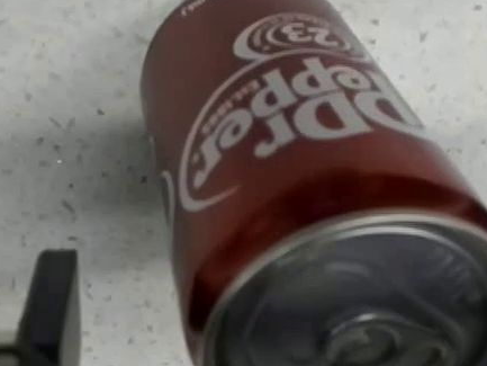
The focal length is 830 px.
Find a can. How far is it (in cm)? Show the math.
Pixel: (345, 273)
Endpoints: (171, 240), (467, 184)
Size in pixels = √((467 - 171)² + (240 - 184)²) = 301 px
Physical size ≈ 4.9 cm
Distance = focal length · physical size / size in pixels = 830 · 4.9 / 301 = 13.5 cm
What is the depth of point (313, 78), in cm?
15.4
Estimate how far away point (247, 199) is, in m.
0.132
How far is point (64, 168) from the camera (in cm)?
23.0
